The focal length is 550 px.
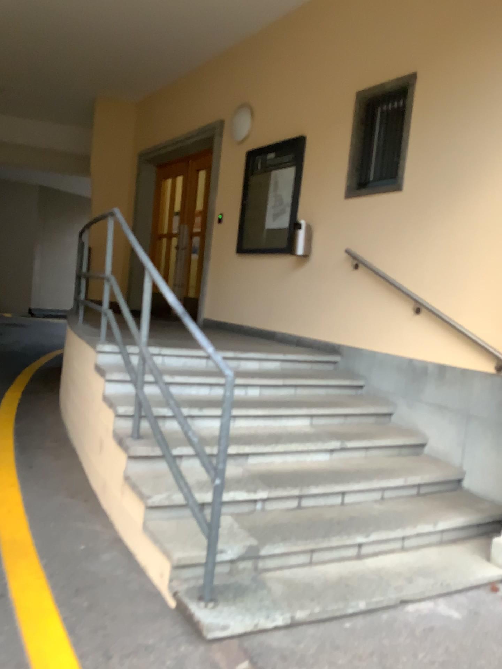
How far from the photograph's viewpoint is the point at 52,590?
2.44 m

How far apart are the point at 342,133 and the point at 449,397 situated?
248cm

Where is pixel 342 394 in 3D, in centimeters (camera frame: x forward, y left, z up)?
(431, -72, -53)

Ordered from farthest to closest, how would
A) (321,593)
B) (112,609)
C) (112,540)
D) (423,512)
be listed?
(423,512) > (112,540) > (321,593) > (112,609)

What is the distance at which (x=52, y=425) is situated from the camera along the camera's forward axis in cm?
471

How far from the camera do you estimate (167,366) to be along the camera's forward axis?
3.96m

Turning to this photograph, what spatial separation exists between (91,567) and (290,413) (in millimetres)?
1638

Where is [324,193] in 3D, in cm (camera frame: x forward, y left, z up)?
(495, -66, 120)

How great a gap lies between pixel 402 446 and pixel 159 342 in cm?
221

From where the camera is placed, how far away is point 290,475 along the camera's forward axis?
321 centimetres

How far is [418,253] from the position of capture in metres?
4.09

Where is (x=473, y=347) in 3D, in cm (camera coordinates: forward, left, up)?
(365, -147, -13)

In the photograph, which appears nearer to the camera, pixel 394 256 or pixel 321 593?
pixel 321 593

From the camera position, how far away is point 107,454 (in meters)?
3.16

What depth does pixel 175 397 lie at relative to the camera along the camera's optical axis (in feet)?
11.7

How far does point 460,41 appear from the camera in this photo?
3.86 meters

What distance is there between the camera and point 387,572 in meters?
2.75

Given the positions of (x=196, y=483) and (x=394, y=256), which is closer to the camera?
(x=196, y=483)

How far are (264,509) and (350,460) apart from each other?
0.84 meters

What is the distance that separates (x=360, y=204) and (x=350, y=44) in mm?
1427

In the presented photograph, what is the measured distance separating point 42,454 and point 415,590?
2.76 meters

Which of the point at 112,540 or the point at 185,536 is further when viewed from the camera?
the point at 112,540

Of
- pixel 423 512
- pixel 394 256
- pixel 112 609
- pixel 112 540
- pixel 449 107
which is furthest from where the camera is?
pixel 394 256
